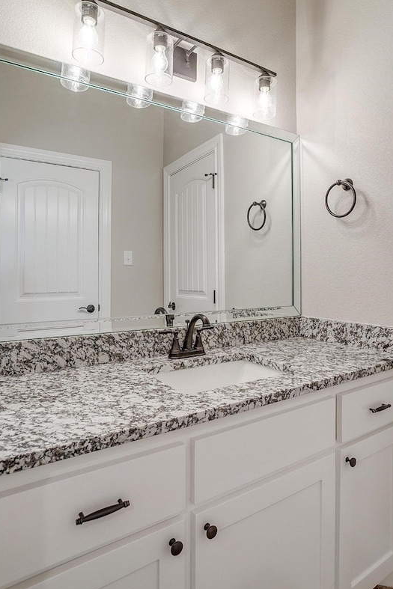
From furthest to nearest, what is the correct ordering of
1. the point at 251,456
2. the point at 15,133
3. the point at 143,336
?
the point at 143,336 → the point at 15,133 → the point at 251,456

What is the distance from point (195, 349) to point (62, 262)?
0.59 metres

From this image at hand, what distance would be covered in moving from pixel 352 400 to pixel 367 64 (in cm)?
138

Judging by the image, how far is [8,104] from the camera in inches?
48.8

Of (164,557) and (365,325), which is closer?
(164,557)

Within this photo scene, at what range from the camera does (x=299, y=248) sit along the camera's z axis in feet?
6.41

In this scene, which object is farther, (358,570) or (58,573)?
(358,570)

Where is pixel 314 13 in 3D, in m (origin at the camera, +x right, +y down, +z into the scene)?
(0.58, -1.37, 1.82)

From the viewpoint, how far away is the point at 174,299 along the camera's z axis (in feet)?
5.19

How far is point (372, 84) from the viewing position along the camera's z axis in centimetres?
157

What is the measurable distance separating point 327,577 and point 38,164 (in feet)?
5.32

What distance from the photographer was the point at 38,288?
4.29 ft

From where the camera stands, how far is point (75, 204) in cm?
135

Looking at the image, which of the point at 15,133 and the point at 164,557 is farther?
the point at 15,133

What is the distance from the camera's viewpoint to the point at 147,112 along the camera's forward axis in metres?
1.48

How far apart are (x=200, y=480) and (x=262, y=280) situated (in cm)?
108

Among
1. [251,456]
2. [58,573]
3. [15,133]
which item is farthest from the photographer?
[15,133]

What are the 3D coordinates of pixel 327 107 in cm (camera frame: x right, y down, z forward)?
(62, -88, 177)

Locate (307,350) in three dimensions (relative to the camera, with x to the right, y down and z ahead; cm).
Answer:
(46, 23, 162)

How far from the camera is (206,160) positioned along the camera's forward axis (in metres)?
1.66

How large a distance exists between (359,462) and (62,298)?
1.15 m

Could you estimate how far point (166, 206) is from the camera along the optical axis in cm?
154

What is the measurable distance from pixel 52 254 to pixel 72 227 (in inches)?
4.6
